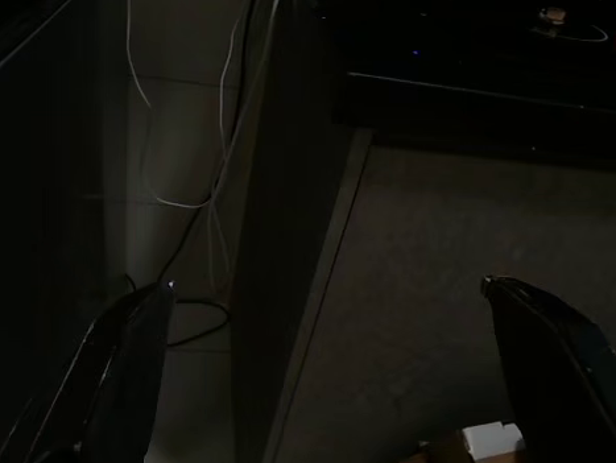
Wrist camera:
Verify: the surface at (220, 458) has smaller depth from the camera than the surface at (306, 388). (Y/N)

N

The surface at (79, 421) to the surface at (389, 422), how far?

Close to 631 millimetres.

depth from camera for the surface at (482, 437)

It's about 634 millimetres away.

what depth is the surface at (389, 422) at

653 millimetres, roughly.

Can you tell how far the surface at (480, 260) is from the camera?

505 millimetres, roughly.

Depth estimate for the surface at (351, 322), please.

Somewhere near 535 millimetres.

